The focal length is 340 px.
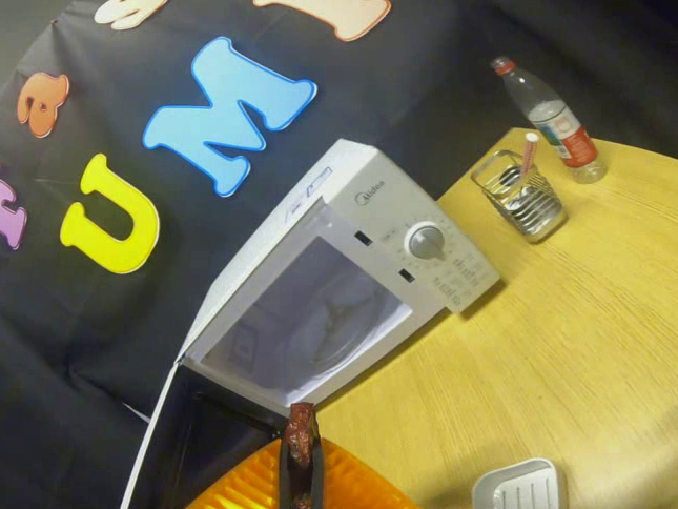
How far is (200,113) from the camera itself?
2.231 feet

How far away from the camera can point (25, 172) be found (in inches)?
27.30

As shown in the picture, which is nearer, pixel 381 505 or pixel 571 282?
pixel 381 505

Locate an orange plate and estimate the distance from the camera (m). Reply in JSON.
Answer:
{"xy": [261, 499], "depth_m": 0.075}

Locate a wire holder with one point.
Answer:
(521,197)

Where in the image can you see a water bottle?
(550,120)

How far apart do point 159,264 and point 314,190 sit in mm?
604

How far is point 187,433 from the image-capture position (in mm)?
310

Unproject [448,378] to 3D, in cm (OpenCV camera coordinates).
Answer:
(13.1, 15.8, 36.2)

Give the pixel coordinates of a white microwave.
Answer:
[355, 272]

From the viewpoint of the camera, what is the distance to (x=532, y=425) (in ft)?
0.79

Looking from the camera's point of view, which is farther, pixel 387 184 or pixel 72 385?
pixel 72 385

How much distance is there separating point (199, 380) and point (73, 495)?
2.510ft

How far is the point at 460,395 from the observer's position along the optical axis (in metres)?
0.33

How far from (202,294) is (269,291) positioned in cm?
51.2

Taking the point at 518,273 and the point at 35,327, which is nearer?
the point at 518,273

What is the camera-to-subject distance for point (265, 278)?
0.40m

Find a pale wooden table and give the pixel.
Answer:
[629,336]

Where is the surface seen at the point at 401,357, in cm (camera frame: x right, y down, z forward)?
(8.9, 15.9, 45.1)

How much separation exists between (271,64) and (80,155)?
1.854ft

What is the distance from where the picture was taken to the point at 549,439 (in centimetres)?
21.6

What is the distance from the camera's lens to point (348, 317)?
0.53m
